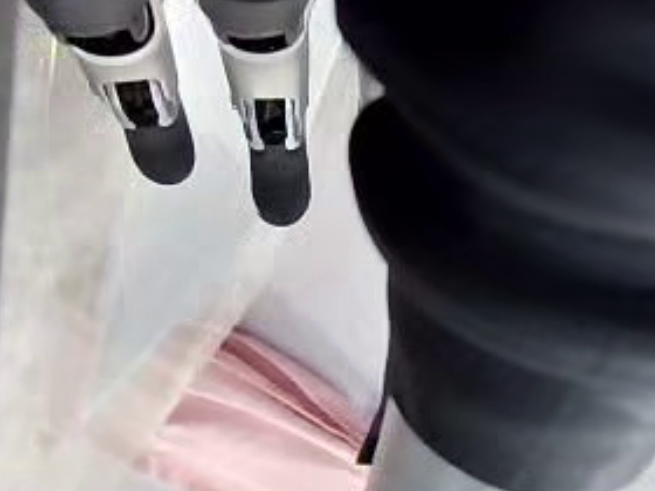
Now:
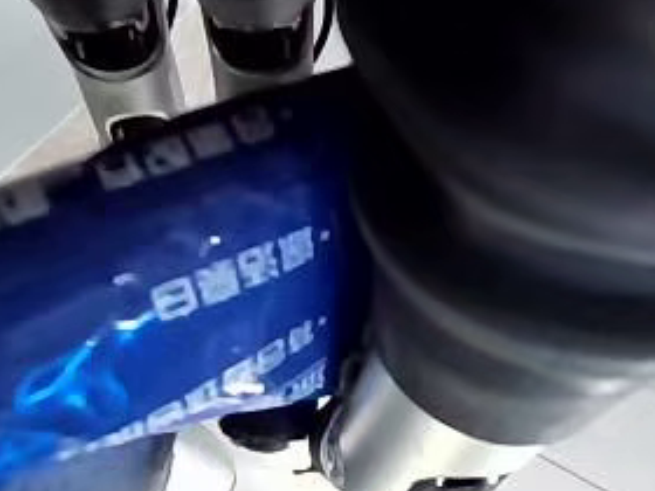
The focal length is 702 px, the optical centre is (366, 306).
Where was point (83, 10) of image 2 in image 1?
on the gripper
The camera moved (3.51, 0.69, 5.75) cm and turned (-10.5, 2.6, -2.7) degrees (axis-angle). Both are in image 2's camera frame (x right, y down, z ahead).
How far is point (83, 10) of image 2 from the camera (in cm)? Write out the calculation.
In image 1: it moves with the camera, so can't triangulate
Depth ≈ 10.3 cm
